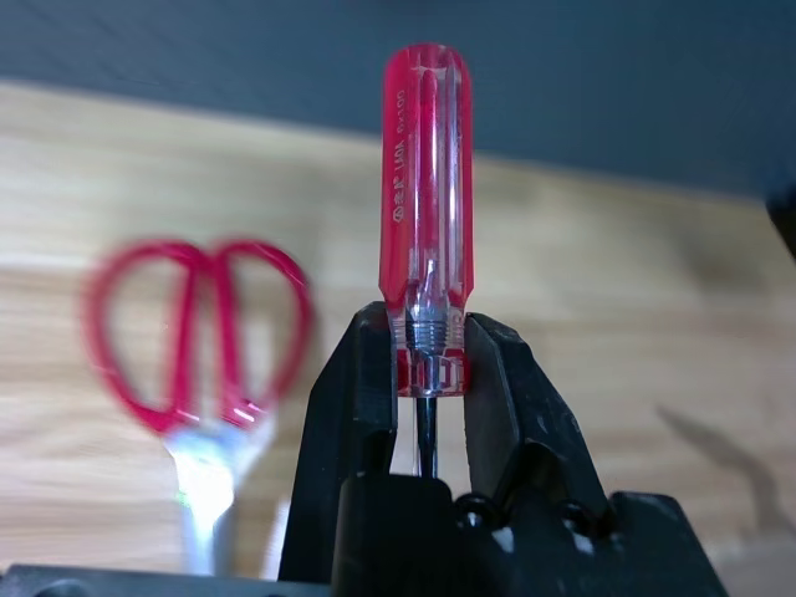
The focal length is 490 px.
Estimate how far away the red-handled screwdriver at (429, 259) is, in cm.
12.0
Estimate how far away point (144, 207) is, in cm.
22.8
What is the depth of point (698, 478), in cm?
22.5
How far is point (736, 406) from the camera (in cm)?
24.8
